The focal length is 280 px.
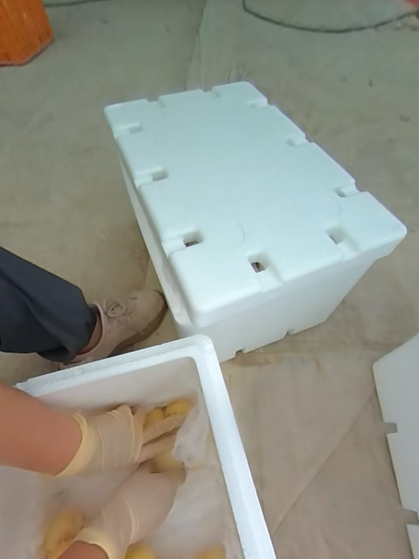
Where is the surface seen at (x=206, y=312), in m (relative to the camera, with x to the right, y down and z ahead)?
(-0.003, 0.035, 0.292)

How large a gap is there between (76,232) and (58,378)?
1.772 feet

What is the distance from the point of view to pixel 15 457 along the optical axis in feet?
0.836

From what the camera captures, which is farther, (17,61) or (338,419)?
(17,61)

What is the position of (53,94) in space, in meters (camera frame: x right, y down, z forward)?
(-0.597, -0.707, 1.071)

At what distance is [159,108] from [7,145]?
0.820 metres

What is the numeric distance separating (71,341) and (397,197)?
36.46 inches

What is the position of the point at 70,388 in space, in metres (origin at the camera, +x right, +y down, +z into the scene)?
(-0.147, 0.115, 0.296)

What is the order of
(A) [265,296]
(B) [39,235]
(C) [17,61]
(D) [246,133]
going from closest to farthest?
(A) [265,296]
(D) [246,133]
(B) [39,235]
(C) [17,61]

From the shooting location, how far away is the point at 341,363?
523mm

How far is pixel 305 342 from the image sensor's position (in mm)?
562

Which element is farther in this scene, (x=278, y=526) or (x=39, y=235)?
(x=39, y=235)

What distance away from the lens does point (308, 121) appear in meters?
1.104

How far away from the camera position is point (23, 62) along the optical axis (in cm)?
127.5

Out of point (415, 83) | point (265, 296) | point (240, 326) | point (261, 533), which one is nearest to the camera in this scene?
point (261, 533)

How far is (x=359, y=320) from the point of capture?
569 mm

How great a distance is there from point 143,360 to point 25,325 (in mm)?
201

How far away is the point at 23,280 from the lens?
0.391 meters

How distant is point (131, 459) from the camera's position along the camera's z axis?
358mm

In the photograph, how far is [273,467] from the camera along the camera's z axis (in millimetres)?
446

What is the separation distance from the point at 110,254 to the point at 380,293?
0.632m

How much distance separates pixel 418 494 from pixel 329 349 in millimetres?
234

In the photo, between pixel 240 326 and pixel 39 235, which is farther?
pixel 39 235
